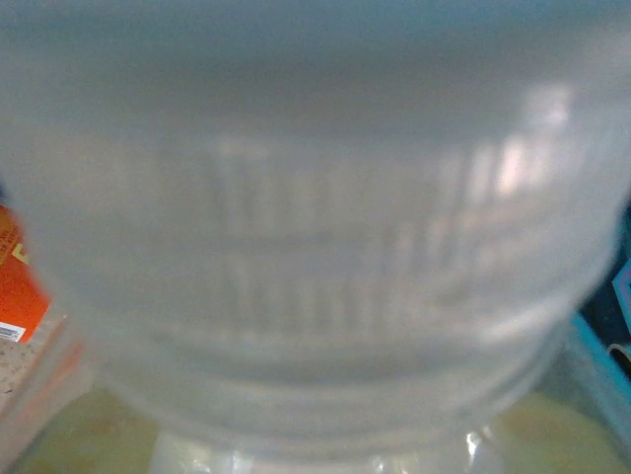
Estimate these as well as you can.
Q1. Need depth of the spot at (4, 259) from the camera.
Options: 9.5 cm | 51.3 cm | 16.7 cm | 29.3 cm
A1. 16.7 cm

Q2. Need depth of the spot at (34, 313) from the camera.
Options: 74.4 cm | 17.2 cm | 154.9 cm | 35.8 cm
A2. 17.2 cm

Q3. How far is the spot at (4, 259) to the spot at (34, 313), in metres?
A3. 0.027 m.

